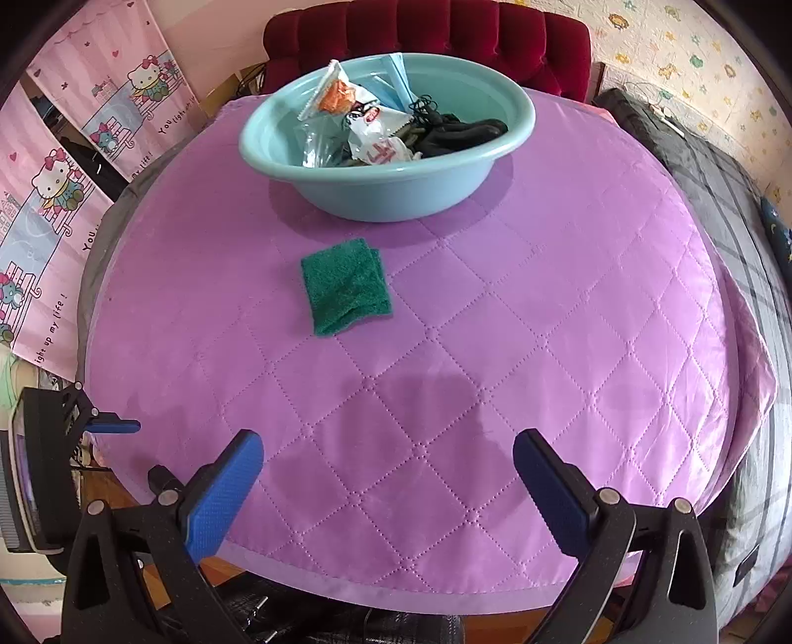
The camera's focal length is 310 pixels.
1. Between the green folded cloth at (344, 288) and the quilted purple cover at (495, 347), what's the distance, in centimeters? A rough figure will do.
around 13 centimeters
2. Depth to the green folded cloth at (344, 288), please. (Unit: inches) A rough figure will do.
around 9 inches
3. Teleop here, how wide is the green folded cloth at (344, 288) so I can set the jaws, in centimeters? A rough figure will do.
around 7 centimeters
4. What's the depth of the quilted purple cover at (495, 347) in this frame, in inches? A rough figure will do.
around 8 inches
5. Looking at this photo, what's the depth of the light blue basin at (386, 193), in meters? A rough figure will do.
around 0.20 meters
